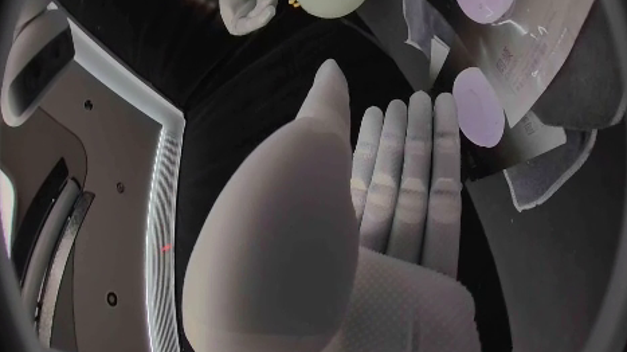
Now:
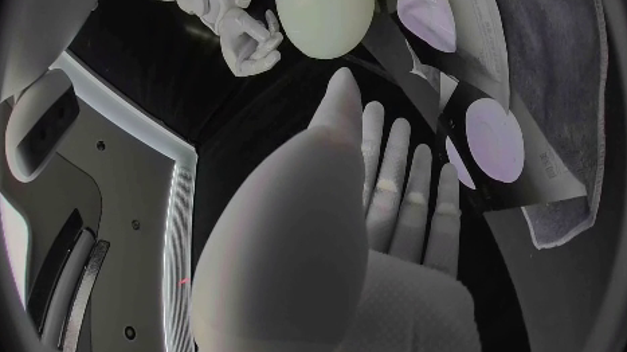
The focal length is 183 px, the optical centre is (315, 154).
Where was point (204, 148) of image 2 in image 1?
[192, 114]
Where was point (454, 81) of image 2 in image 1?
[445, 48]
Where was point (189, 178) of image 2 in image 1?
[176, 143]
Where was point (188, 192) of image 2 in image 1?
[174, 157]
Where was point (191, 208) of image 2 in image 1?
[176, 174]
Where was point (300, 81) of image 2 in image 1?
[294, 52]
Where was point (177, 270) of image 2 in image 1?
[161, 237]
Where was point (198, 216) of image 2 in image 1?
[183, 182]
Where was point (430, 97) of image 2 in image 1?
[421, 68]
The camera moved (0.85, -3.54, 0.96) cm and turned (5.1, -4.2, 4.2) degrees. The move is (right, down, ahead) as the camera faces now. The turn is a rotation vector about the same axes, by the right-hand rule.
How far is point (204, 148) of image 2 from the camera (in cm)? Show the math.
In image 1: (192, 114)
Lens distortion: too large to triangulate
Depth: about 148.1 cm
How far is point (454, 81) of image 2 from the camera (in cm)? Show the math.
In image 1: (445, 48)
Lens distortion: too large to triangulate
Depth: about 17.9 cm
